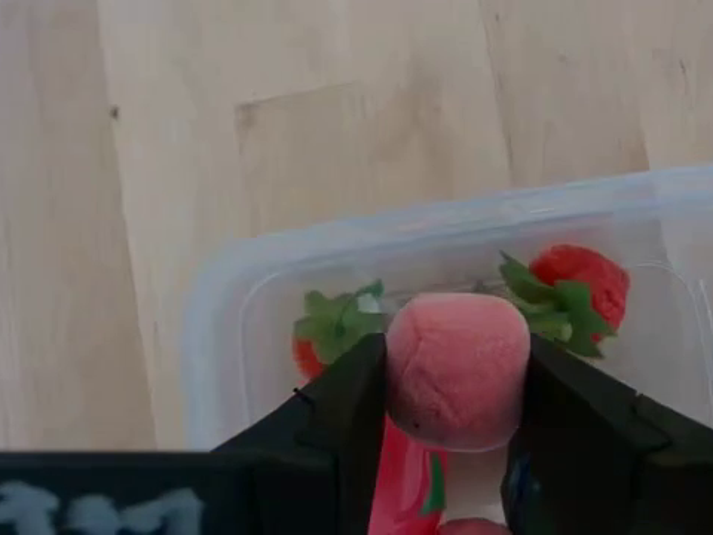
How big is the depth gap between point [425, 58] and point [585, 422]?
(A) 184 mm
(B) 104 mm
B

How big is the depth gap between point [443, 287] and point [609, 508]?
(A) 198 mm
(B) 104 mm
B

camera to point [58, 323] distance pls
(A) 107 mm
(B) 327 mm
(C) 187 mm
C

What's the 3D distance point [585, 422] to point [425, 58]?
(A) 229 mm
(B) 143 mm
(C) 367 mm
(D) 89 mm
B

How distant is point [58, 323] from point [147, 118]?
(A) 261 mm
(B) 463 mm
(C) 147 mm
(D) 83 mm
D

